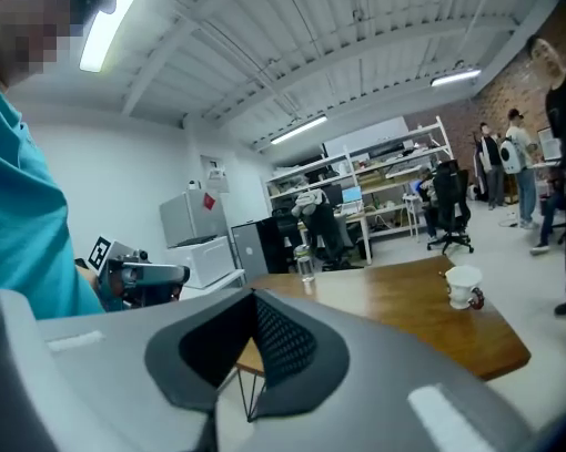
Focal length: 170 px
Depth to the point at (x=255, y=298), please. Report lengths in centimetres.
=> Maybe 10.2 cm.
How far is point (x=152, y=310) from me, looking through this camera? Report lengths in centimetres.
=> 6.1 cm.
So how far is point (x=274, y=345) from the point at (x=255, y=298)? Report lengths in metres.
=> Just about 0.030 m.
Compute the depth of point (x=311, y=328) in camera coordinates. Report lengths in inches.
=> Roughly 2.7 in.
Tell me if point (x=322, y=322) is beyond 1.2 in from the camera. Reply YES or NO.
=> YES
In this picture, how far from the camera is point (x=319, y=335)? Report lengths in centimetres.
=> Maybe 6.4 cm.
